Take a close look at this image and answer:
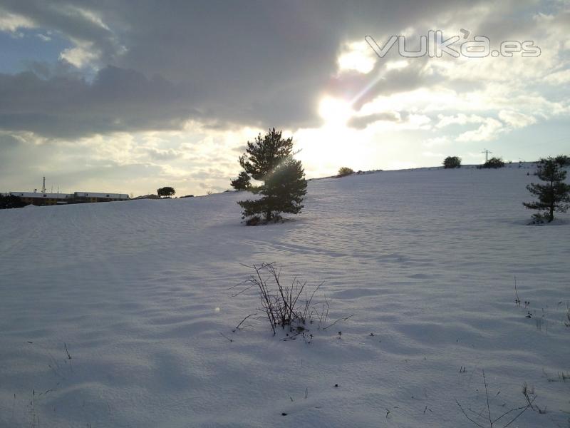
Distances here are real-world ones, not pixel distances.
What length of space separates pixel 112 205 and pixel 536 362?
102 ft

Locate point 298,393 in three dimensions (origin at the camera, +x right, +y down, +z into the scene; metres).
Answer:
(0.09, 1.28, 2.38)

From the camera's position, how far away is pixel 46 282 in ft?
21.7

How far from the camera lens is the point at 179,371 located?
2.76m

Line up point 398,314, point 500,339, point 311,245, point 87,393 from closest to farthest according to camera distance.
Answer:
1. point 87,393
2. point 500,339
3. point 398,314
4. point 311,245

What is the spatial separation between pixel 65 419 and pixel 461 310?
12.3 feet

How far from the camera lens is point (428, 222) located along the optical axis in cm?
1419

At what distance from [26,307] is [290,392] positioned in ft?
14.7

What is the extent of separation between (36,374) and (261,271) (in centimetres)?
425

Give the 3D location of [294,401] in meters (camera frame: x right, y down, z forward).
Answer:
(0.07, 1.28, 2.29)

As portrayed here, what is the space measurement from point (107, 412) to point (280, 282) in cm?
352

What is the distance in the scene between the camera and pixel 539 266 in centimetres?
582

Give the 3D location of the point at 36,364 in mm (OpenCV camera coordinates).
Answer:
(-2241, 1354, 3014)

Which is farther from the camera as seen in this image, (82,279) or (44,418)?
(82,279)

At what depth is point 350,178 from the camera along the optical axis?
38.0m

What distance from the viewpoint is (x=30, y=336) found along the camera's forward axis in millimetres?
3674

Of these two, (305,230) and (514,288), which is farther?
(305,230)

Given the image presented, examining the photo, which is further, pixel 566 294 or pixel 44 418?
pixel 566 294

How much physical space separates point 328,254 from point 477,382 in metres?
6.36

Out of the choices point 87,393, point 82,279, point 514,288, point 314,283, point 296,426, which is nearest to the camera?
point 296,426

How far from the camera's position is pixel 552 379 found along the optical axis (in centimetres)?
237

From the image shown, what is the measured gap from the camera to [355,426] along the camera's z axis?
2008mm

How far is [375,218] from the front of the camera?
54.6 ft
